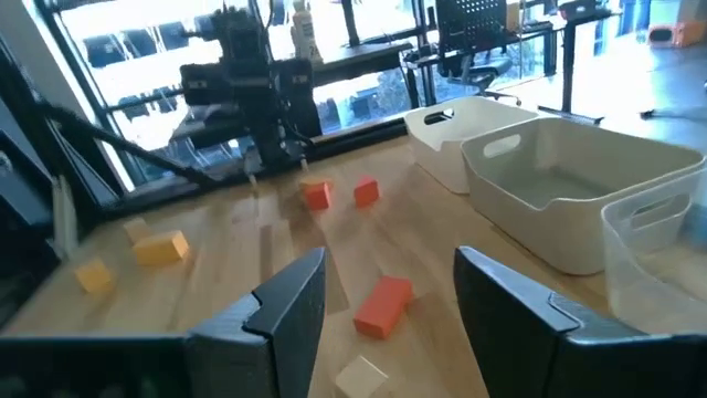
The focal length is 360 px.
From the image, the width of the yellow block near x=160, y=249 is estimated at 0.043 m.
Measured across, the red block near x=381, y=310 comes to 0.033 m.
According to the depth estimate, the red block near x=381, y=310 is 0.312 m from the camera.
